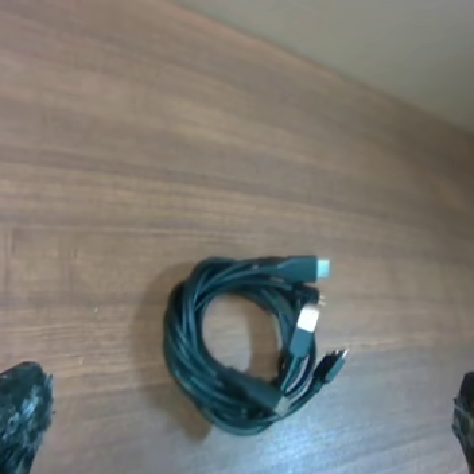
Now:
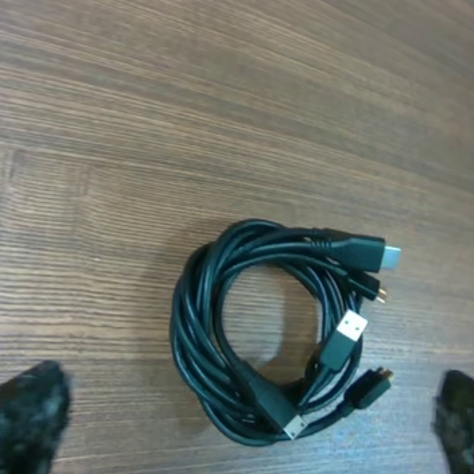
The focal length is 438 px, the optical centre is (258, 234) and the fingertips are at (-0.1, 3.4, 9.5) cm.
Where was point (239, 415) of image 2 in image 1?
[235, 412]
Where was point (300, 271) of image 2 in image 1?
[255, 294]
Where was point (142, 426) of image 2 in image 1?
[155, 442]
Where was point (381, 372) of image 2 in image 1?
[335, 354]
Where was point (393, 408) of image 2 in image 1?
[348, 395]
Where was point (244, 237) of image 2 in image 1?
[209, 272]
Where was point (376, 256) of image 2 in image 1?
[312, 269]
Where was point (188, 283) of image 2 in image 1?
[174, 313]
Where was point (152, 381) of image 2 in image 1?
[158, 403]
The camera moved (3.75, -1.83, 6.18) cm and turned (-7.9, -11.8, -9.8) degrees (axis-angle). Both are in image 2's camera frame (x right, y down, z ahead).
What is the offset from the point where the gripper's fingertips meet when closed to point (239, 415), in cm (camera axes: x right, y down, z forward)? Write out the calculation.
In image 1: (235, 412)
Lens distortion: small
Without the rotation = (235, 412) rotated by (7.9, 11.8, 9.8) degrees = (301, 347)
Shift in y = 347 - 415 = -68 px
Pixels from centre = 347 - 234 = 113 px
Depth = (focal length * move down - pixels from centre * move ahead) / shift = (438 * (-1.83) - 113 * 6.18) / (-68) = (-801.54 - 698.34) / (-68) = -1499.88 / (-68) = 22.1 cm
Right of the camera = (x - centre x) * depth / focal length = (239 - 258) * 22.1 / 438 = -1.0 cm
Down from the camera = (y - centre y) * depth / focal length = (415 - 234) * 22.1 / 438 = 9.1 cm
Offset = (right, down, depth) - fingertips = (-1.0, 9.1, 22.1) - (-0.1, 3.4, 9.5) = (-0.9, 5.7, 12.6) cm
Would closing now pinch that exact spot? no
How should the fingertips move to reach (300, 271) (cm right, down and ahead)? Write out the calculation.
In image 1: (255, 294)
Lens distortion: small
Without the rotation = (255, 294) rotated by (7.9, 11.8, 9.8) degrees = (340, 240)
Shift in x = 340 - 300 = 40 px
Pixels from centre = 340 - 258 = 82 px
Depth = (focal length * move right - pixels from centre * move ahead) / shift = (438 * 3.75 - 82 * 6.18) / 40 = (1642.5 - 506.76) / 40 = 1135.74 / 40 = 28.4 cm
Right of the camera = (x - centre x) * depth / focal length = (300 - 258) * 28.4 / 438 = 2.7 cm
Down from the camera = (y - centre y) * depth / focal length = (271 - 234) * 28.4 / 438 = 2.4 cm
Offset = (right, down, depth) - fingertips = (2.7, 2.4, 28.4) - (-0.1, 3.4, 9.5) = (2.8, -1.0, 18.9) cm
Would closing now pinch that exact spot? no
